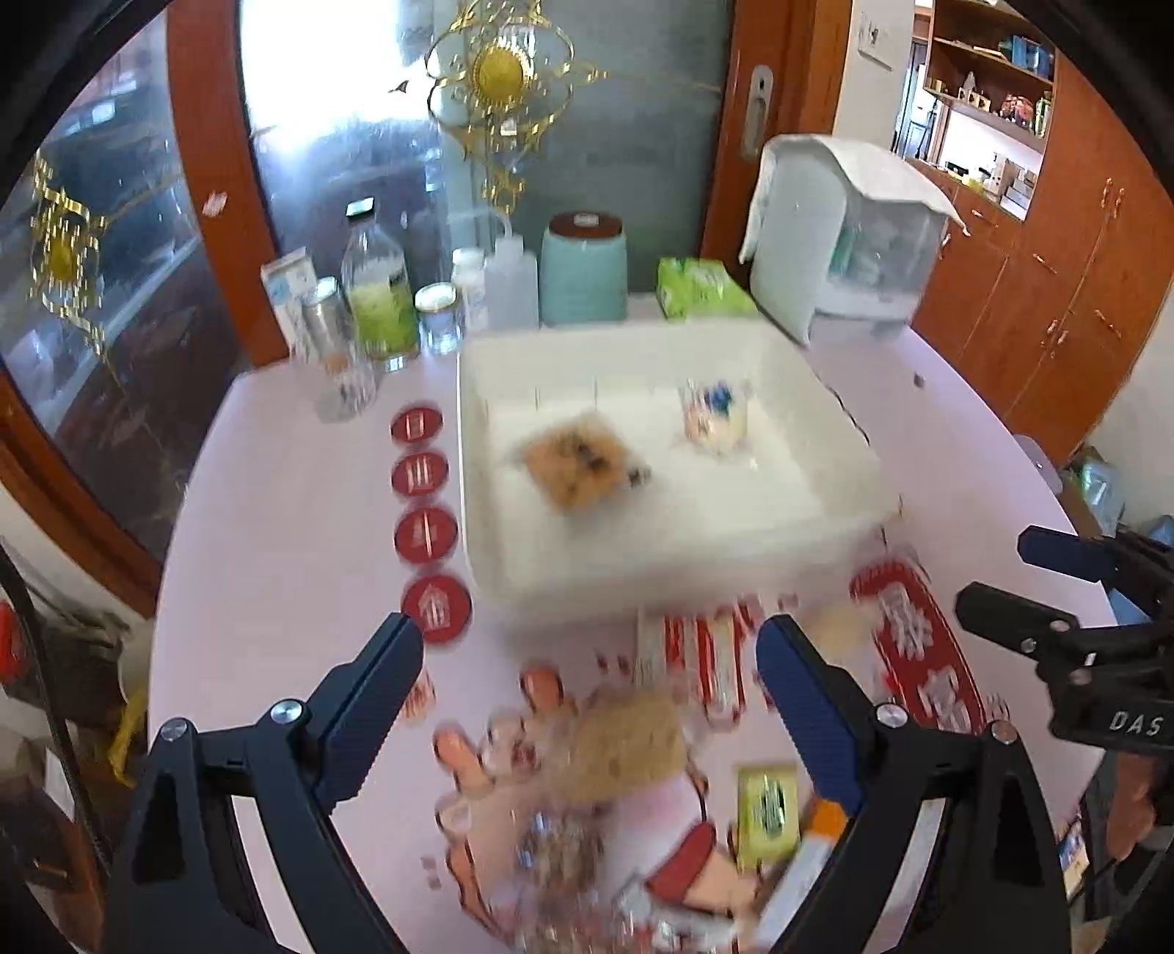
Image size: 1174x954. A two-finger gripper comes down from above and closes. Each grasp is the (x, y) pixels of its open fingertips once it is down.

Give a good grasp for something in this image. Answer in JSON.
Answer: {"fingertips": [[676, 414], [753, 441]]}

